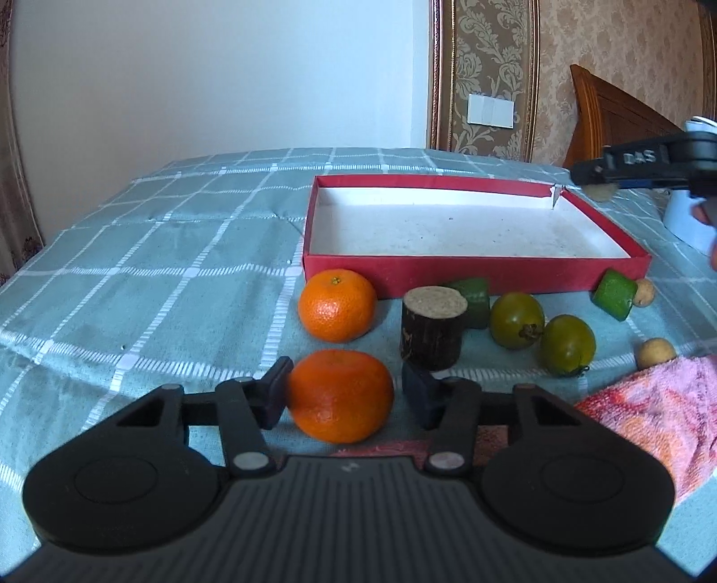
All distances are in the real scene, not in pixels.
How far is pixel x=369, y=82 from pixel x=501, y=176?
20.2 inches
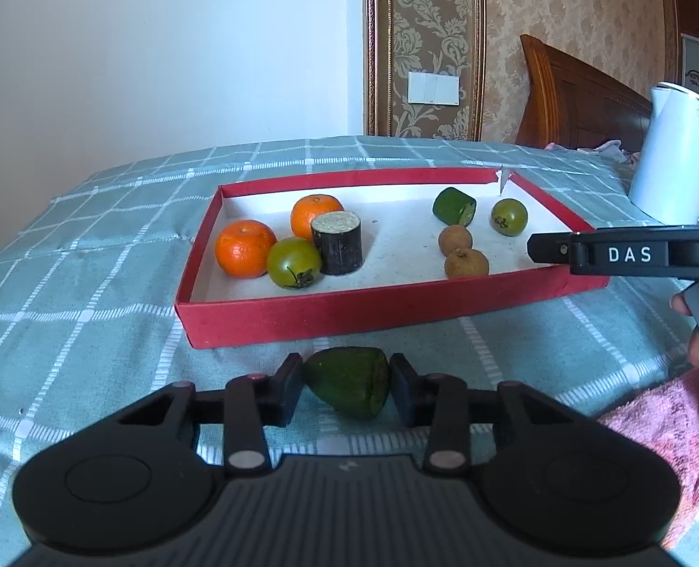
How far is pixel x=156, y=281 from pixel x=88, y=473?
8.6 inches
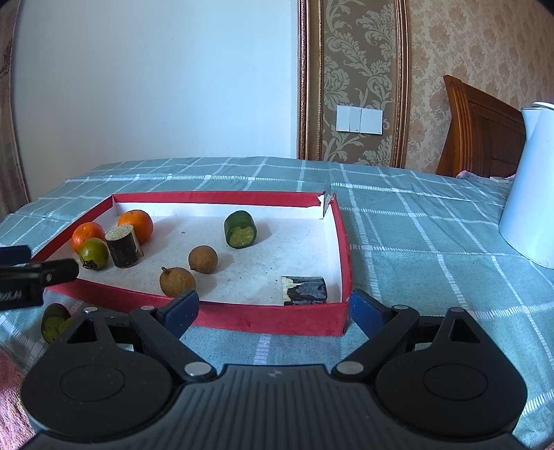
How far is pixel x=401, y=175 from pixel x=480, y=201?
7.7 inches
